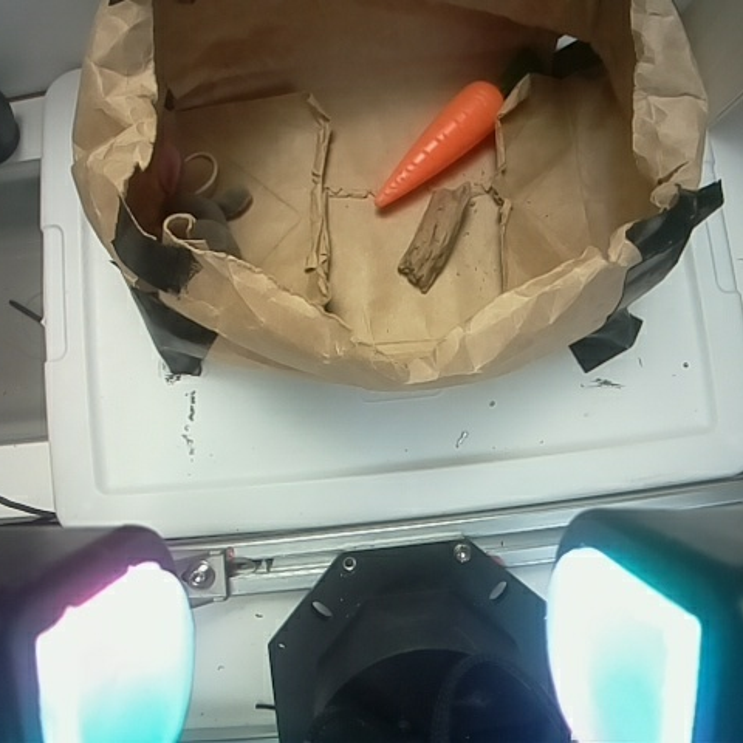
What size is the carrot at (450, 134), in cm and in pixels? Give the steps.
True span ≈ 9.3 cm
Edge pixels: (375, 201), (499, 91)
Span in the image = √((499 − 375)² + (201 − 91)²) = 166 px
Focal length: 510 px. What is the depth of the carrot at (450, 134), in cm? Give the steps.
Distance from the camera = focal length × true span ÷ span in the image = 510 × 9.3 ÷ 166 = 28.6 cm
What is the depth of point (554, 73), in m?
0.292
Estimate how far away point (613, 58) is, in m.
0.246
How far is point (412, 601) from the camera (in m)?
0.251
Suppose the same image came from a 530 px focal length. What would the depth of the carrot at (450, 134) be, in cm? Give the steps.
Distance from the camera = focal length × true span ÷ span in the image = 530 × 9.3 ÷ 166 = 29.7 cm
